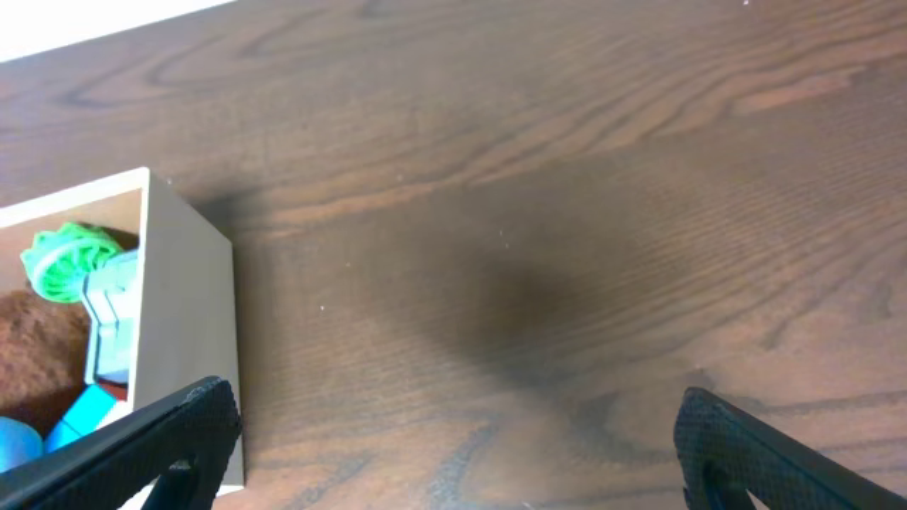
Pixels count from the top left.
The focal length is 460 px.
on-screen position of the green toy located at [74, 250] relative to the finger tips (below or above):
above
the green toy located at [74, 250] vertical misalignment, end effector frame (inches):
down: 2
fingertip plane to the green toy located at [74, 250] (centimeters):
19
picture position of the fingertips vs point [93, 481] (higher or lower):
higher
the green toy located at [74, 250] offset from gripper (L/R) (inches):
left: 9
